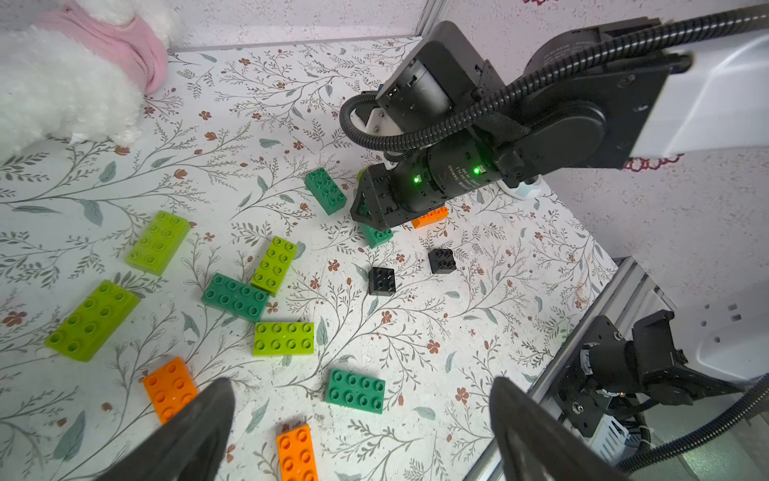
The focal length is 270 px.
The lime green brick at 150,256 is the target; the vertical direction the base green brick at 84,331 needs to travel in the image is up.
Horizontal centring requires the lime green brick at 150,256 to move toward the right.
